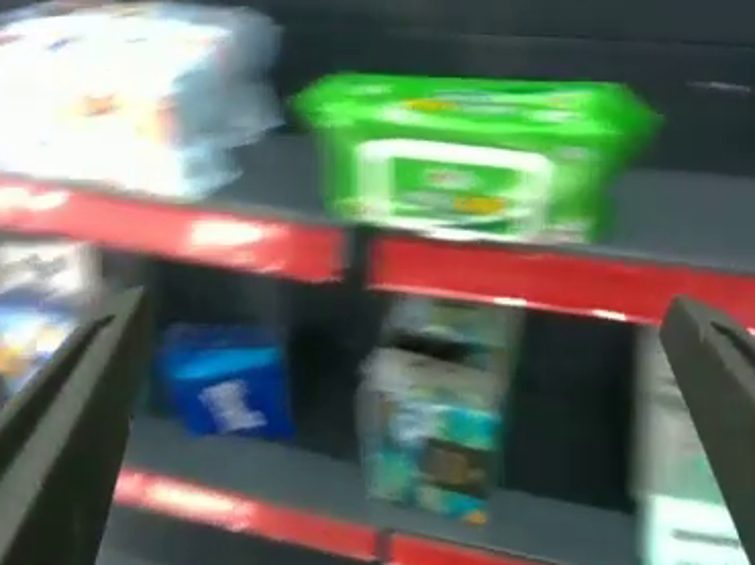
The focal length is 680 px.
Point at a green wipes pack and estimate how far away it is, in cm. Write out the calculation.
Pixel: (460, 158)
Endpoints: (323, 152), (623, 163)
Size in the image = √((623 - 323)² + (163 - 152)²) = 300 px
Actual size ≈ 19.5 cm
Distance = focal length × actual size / size in the image = 680 × 19.5 / 300 = 44.2 cm
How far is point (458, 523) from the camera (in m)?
0.76
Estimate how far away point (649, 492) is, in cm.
72.1
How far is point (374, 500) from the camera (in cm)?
78.7
